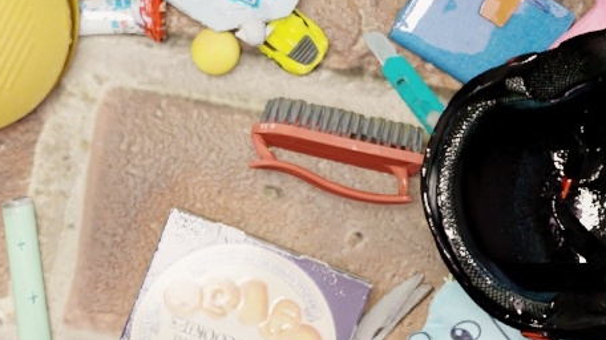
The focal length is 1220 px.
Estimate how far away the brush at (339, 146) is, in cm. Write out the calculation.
Edge pixels: (251, 131), (421, 168)
True size parallel to the image plane ≈ 14.6 cm
Apparent size = sqrt((421 - 251)^2 + (168 - 131)^2) = 174 px
Depth = focal length * true size / apparent size = 1220 * 14.6 / 174 = 102.4 cm
